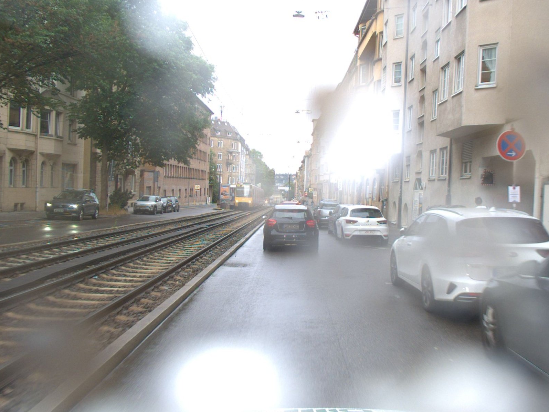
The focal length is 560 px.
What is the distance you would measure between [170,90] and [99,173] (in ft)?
45.5

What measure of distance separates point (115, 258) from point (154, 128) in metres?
25.2

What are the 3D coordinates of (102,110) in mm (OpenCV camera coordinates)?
(-11463, -6084, 37482)

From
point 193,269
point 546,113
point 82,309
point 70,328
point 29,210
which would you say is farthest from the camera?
point 29,210

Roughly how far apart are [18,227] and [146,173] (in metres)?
41.4

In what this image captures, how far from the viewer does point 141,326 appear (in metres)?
6.43

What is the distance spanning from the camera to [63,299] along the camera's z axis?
921cm

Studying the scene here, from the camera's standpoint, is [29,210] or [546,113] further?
[29,210]

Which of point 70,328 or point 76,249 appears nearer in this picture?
point 70,328

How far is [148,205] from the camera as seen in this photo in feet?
159

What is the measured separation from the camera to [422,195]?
2859 cm

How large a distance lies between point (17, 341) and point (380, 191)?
119ft

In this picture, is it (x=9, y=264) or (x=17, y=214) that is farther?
(x=17, y=214)

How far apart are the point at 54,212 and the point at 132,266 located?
1967 cm

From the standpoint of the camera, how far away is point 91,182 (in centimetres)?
4787

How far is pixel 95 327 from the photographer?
22.5ft

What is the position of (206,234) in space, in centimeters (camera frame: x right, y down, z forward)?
(-308, 121, 2514)

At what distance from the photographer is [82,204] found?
3169 centimetres

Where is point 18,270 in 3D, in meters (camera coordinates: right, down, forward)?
(-5.10, 1.22, 11.33)

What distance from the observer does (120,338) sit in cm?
655

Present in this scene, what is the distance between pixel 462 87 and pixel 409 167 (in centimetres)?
1256

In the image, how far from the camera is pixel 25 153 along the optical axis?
3433cm

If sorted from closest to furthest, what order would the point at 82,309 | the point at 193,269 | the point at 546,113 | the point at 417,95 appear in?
the point at 82,309 < the point at 193,269 < the point at 546,113 < the point at 417,95
